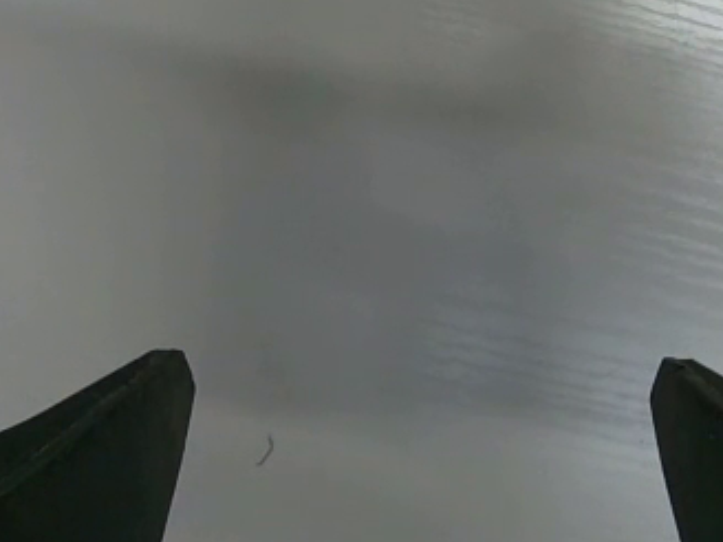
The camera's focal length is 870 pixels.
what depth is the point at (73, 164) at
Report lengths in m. 0.228 m.
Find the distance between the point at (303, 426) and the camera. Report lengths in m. 0.239 m.
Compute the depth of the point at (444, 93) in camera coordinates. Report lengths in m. 0.202 m.
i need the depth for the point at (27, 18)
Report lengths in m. 0.218 m.
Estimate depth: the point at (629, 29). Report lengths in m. 0.189 m.
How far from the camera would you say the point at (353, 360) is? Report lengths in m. 0.229 m.
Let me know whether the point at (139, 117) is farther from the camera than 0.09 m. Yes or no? Yes.
